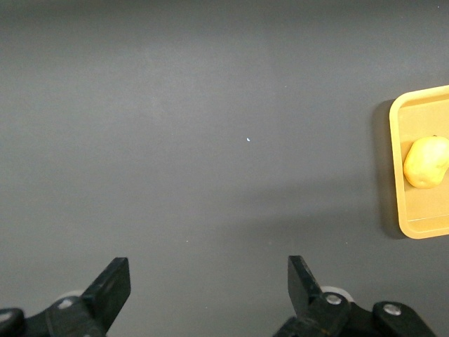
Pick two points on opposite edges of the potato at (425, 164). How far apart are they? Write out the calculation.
Actual size: about 8.9 cm
Endpoints: (425, 136), (425, 188)
Size in pixels = 188 - 136 = 52 px
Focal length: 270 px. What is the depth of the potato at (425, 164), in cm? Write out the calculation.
Distance from the camera = focal length * actual size / size in pixels = 270 * 8.9 / 52 = 46.2 cm
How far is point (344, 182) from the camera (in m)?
0.503
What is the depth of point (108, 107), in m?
0.489
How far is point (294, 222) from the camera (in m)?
0.515
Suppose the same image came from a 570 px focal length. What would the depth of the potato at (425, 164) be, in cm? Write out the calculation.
Distance from the camera = focal length * actual size / size in pixels = 570 * 8.9 / 52 = 97.6 cm
